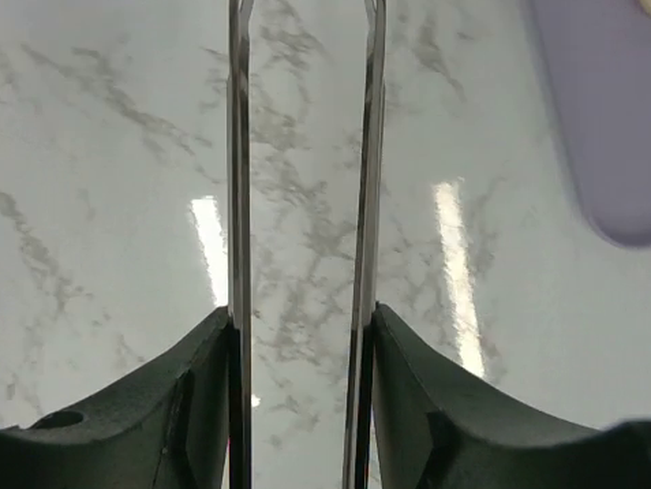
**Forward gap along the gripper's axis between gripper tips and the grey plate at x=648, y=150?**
16.1 cm

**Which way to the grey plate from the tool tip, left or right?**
right

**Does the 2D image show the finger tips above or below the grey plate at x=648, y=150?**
below

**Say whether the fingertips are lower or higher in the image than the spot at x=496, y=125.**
lower

